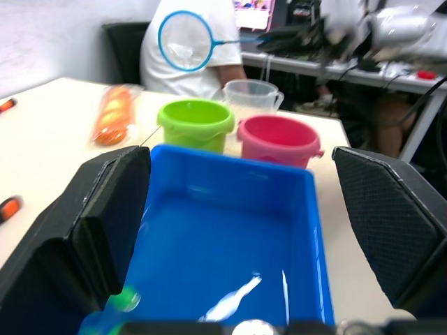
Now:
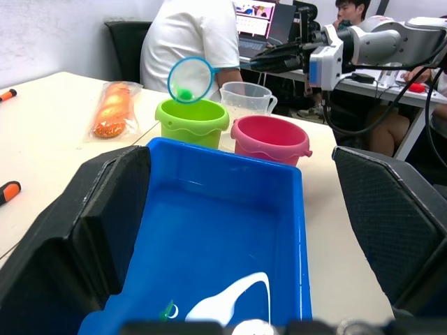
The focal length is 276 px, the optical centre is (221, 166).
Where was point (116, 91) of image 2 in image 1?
[116, 96]
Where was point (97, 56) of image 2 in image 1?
[96, 59]
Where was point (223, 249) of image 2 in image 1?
[233, 261]
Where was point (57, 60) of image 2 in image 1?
[56, 66]
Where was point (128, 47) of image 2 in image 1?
[127, 48]
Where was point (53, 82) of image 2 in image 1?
[53, 88]
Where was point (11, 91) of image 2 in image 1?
[11, 101]
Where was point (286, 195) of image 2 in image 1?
[298, 200]
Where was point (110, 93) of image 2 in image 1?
[111, 98]
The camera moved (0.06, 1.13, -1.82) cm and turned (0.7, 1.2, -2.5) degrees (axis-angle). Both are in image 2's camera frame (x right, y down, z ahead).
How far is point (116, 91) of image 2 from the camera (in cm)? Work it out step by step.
In image 1: (116, 96)
Lens distortion: small
Corrected for the turn = (116, 96) rotated by (-0.7, -1.2, 2.5) degrees = (113, 94)
Disparity in x = 113 - 116 = -3 px, too small to triangulate
Estimated depth ≈ 62.4 cm
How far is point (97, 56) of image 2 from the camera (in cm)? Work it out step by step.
In image 1: (96, 59)
Lens distortion: small
Corrected for the turn = (96, 59) rotated by (-0.7, -1.2, 2.5) degrees = (94, 56)
Disparity in x = 94 - 97 = -3 px, too small to triangulate
Estimated depth ≈ 89.4 cm
